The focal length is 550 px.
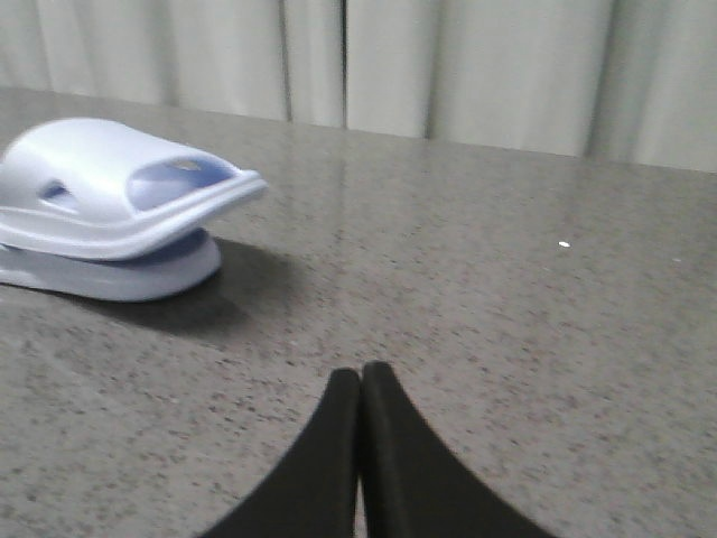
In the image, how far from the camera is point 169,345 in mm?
288

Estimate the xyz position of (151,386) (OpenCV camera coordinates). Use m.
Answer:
(-0.100, 0.061, 0.262)

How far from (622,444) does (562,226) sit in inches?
8.43

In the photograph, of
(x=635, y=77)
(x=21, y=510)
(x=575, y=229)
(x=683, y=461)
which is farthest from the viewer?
(x=635, y=77)

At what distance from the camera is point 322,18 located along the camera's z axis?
58.9 centimetres

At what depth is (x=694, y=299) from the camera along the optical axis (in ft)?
1.10

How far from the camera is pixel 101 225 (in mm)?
264

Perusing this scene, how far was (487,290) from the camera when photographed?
0.34 metres

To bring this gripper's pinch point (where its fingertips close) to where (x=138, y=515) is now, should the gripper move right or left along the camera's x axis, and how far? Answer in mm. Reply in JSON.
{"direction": "left", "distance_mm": 83}

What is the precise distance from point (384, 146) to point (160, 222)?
363 mm

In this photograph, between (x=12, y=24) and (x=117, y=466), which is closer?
(x=117, y=466)

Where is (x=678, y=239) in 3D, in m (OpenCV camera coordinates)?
(0.230, -0.013, 0.404)

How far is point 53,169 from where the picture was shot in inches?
10.95

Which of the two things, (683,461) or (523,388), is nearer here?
(683,461)

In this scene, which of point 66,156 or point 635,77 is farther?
point 635,77

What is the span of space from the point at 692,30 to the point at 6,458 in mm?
578

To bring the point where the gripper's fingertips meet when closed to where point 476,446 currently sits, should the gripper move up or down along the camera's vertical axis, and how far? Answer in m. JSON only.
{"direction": "down", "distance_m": 0.048}

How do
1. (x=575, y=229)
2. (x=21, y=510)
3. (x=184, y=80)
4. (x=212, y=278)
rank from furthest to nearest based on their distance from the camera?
(x=184, y=80) > (x=575, y=229) > (x=212, y=278) > (x=21, y=510)

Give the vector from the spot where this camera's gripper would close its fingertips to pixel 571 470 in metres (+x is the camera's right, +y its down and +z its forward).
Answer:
(0.084, 0.054, 0.106)

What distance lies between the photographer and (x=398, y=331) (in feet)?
0.99

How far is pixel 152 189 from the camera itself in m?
0.28

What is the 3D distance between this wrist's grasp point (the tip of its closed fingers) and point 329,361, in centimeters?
16.4

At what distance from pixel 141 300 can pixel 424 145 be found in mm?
368

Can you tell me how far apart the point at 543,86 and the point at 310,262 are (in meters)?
0.33

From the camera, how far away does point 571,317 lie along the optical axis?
1.037 feet

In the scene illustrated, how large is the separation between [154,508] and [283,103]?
0.53 metres

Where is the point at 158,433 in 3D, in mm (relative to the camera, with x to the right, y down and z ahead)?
(-88, 76, 238)
